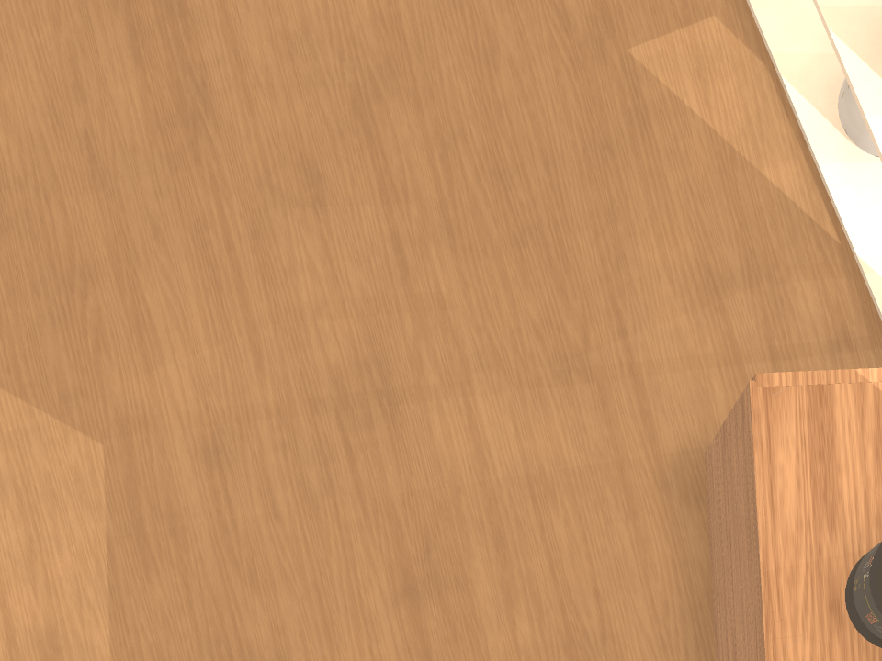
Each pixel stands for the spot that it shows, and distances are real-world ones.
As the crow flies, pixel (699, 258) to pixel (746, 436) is 0.3 metres.
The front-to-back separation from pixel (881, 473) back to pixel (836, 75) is 0.4 metres.
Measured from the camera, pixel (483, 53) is 2.4 metres away.
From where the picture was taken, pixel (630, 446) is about 2.4 metres away.
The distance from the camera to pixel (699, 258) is 2.4 metres.
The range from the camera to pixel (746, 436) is 2.1 metres.
